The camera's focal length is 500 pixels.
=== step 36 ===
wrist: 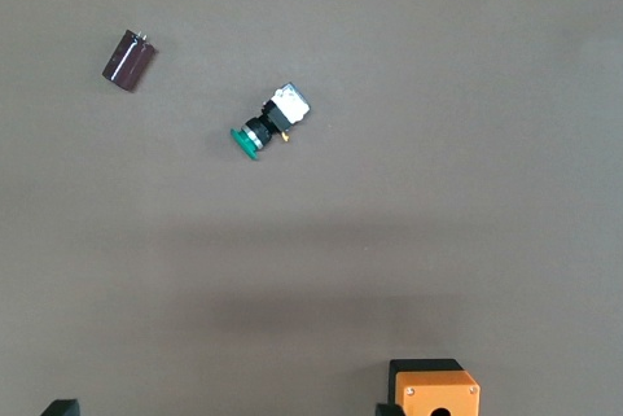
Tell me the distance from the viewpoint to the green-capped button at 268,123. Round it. about 49 centimetres
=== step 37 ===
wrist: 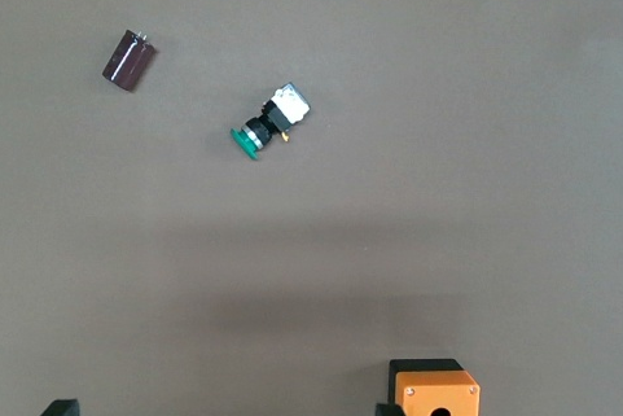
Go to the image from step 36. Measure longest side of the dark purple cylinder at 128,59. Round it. about 5 centimetres
